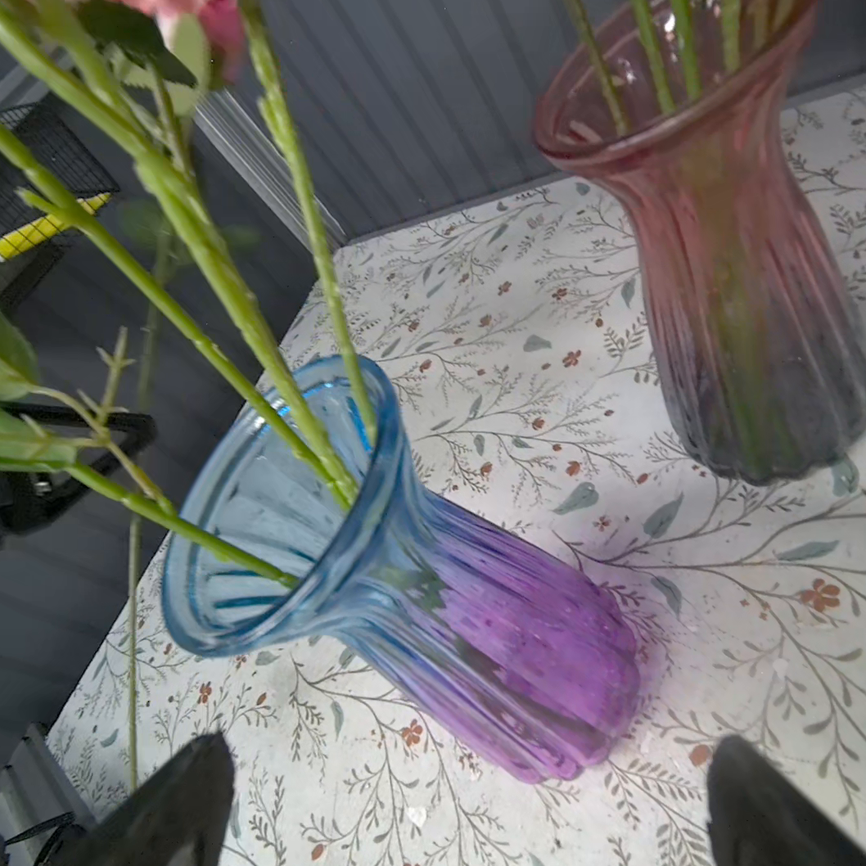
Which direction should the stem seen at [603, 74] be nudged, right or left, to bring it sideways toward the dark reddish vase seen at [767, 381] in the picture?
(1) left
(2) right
(2) right
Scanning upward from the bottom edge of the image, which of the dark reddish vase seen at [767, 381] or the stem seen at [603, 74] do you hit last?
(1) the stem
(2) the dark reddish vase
(1) the stem
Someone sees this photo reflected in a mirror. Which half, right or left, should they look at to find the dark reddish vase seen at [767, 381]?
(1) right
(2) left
(2) left
